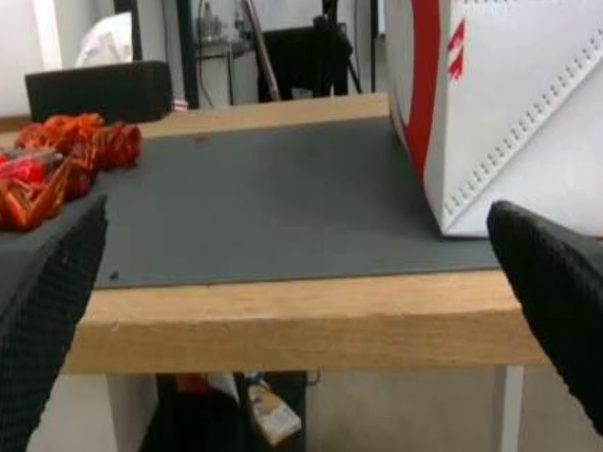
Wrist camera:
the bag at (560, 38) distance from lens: 23.1 cm
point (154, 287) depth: 23.8 cm
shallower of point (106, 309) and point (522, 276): point (522, 276)
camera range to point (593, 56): 23.1 cm
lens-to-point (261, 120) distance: 69.4 cm
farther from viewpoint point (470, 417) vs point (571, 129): point (470, 417)
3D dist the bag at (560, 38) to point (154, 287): 22.4 cm
